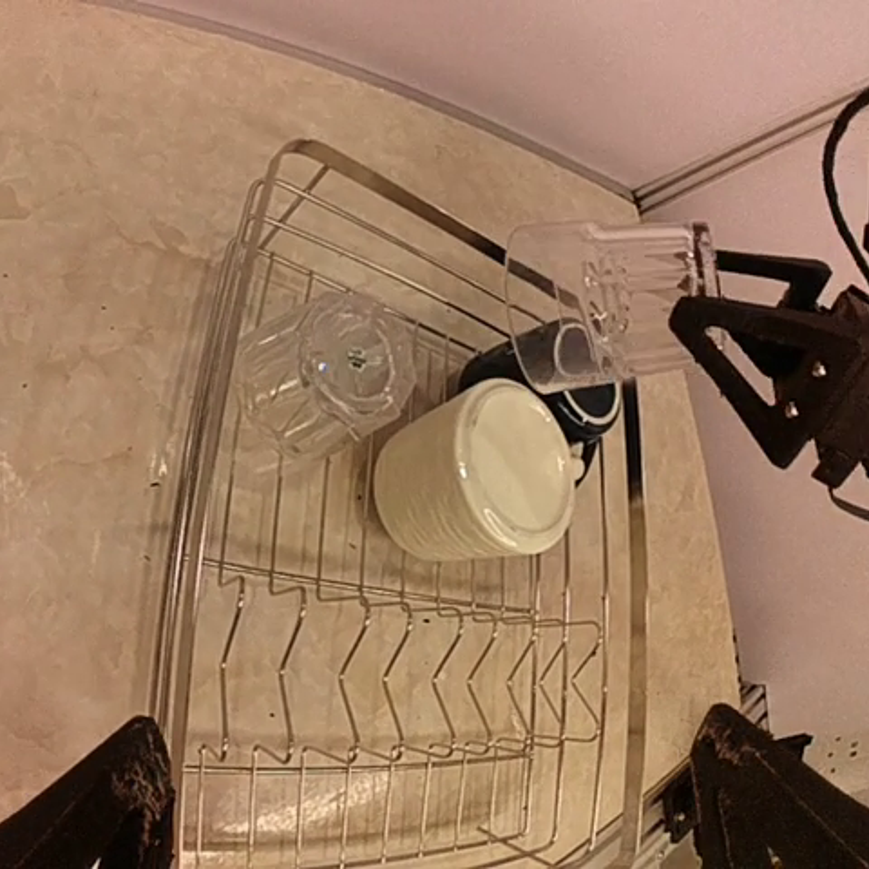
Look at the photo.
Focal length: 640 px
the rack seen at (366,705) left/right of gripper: left
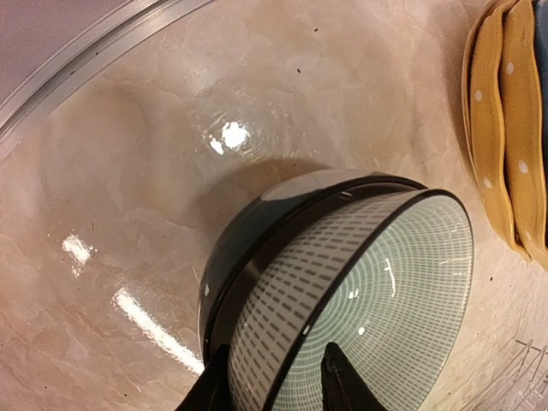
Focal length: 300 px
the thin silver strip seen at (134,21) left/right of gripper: left
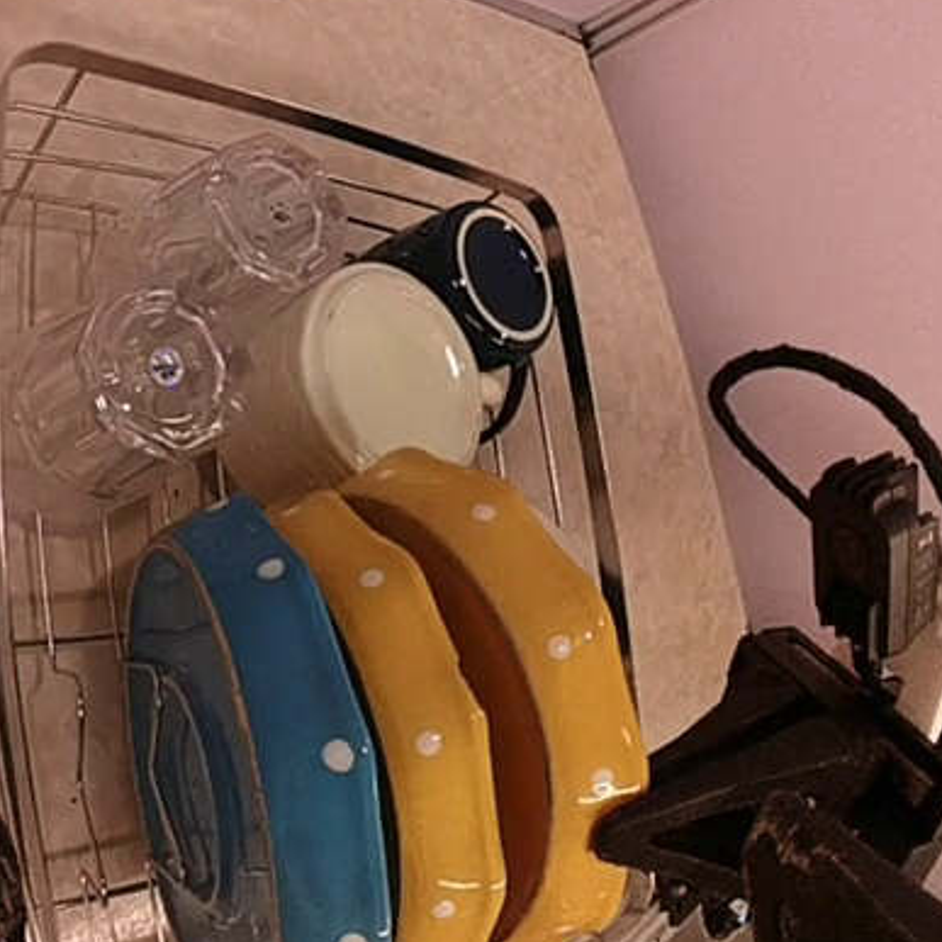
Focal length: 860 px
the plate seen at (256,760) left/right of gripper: left
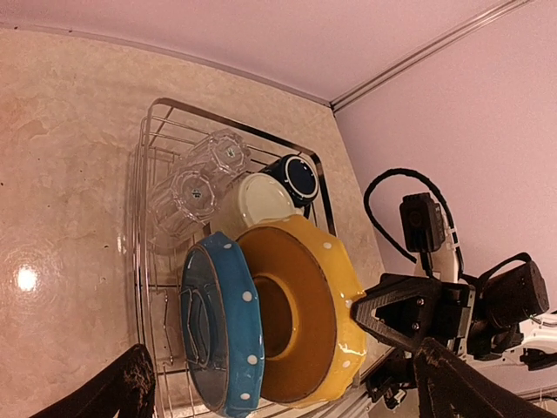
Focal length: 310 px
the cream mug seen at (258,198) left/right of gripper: left
